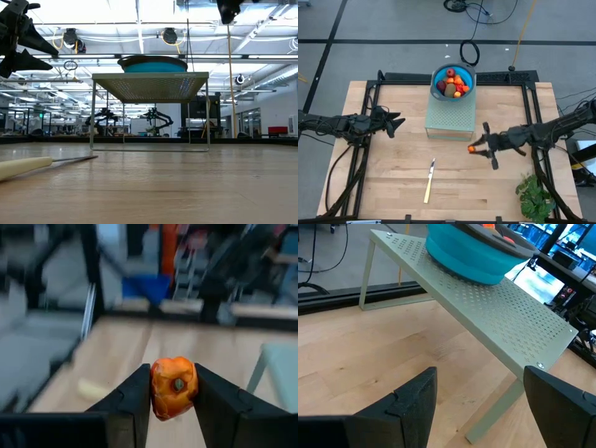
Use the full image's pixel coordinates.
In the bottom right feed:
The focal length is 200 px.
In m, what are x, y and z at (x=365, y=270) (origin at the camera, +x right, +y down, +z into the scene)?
(-0.138, -0.112, 0.355)

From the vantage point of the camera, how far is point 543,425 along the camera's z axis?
3.25 inches

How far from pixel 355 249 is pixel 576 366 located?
8.555ft

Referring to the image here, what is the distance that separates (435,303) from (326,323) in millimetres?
259

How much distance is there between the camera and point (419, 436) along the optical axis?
3.05 inches

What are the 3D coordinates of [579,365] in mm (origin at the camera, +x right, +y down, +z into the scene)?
(414, 90, 592)

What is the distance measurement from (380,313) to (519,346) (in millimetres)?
296

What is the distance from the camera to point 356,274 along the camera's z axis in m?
2.043

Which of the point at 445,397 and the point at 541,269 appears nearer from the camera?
the point at 445,397

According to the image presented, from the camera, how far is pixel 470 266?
277 millimetres

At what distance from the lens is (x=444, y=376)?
14.00 inches

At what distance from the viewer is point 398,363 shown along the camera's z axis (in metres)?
0.340

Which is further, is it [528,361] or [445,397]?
[445,397]

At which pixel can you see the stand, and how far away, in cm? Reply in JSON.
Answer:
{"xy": [510, 305], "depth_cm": 30.3}

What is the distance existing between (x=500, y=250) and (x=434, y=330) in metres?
0.239

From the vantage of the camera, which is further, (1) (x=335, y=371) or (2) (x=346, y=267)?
(2) (x=346, y=267)

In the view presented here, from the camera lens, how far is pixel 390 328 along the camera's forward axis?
397mm

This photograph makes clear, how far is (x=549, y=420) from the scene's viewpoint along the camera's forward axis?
77mm
